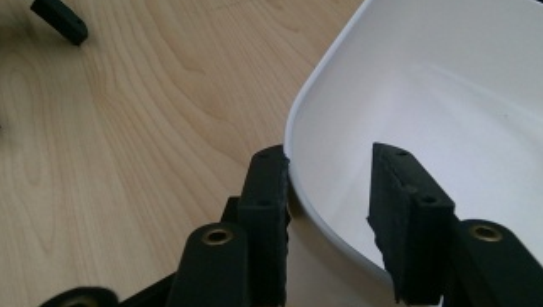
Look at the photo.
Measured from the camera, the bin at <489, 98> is 285 millimetres away.
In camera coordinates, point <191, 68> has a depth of 305 millimetres.
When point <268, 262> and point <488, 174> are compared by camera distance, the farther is point <488, 174>.
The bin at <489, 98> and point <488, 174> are 68 millimetres apart.
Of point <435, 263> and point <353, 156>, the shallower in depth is point <435, 263>.
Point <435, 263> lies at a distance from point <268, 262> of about 36 millimetres.
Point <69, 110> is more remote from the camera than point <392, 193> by 192 millimetres.
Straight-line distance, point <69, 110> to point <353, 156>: 208 millimetres.
